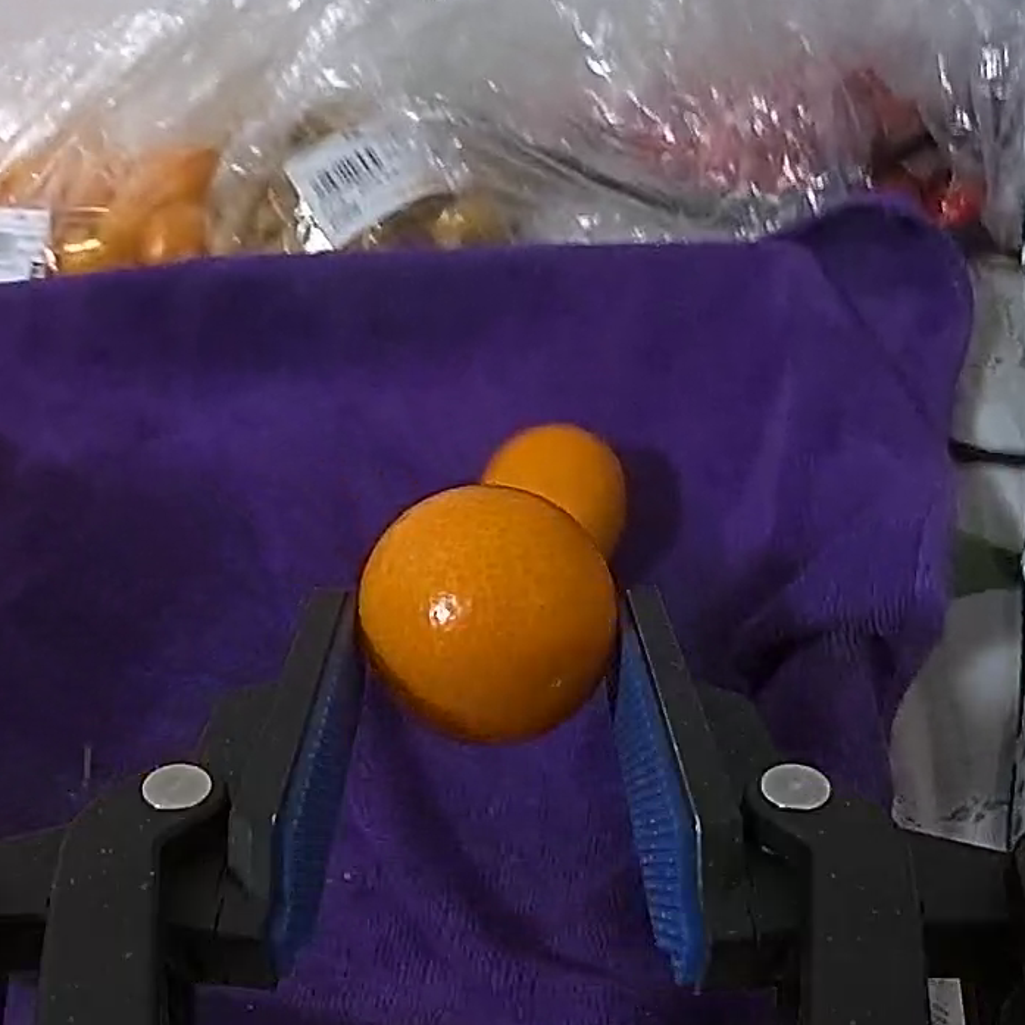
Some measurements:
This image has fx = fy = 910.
What's the smaller orange's width? -> ~3.3 cm.
I'd like the distance from the camera to the smaller orange. -> ~10.4 cm.
